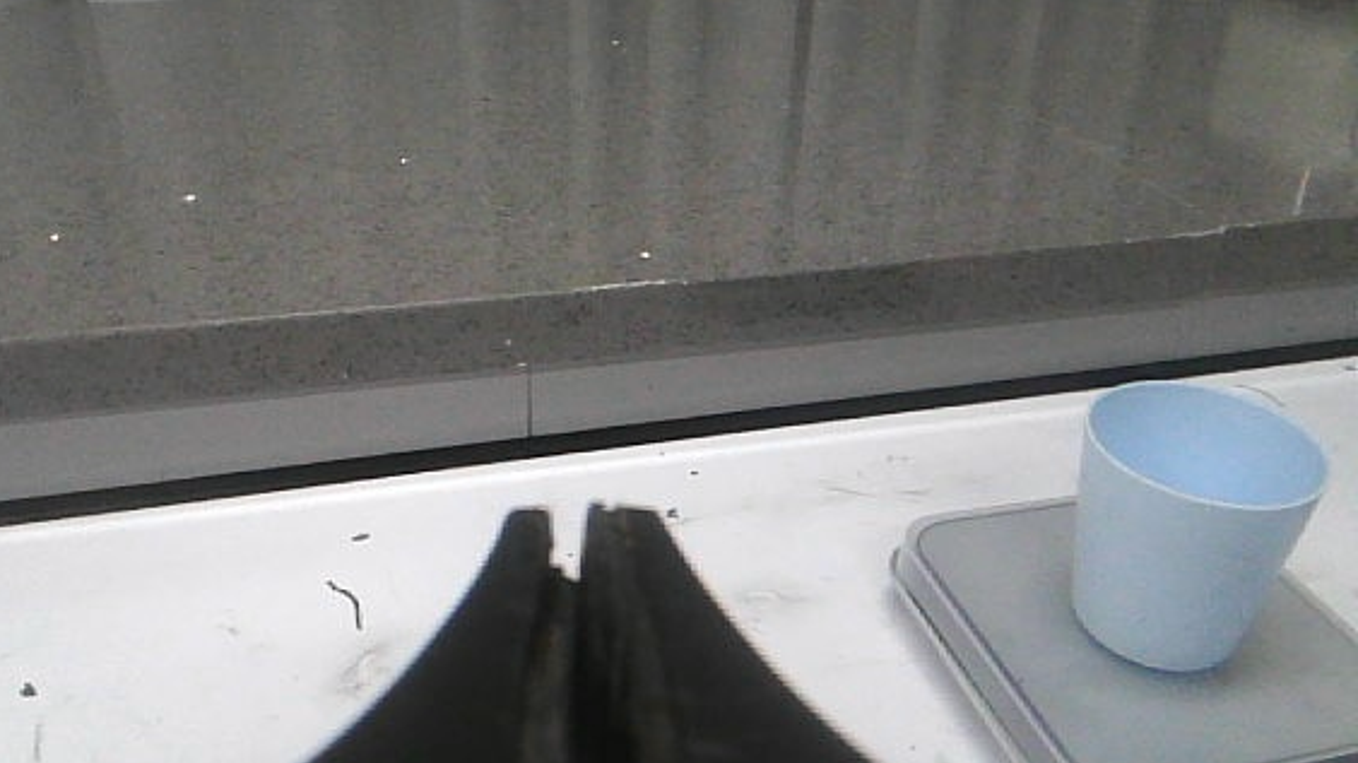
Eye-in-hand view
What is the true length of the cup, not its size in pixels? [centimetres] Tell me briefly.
Approximately 10.2 centimeters.
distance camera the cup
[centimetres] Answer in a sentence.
The camera is 40.1 centimeters from the cup.
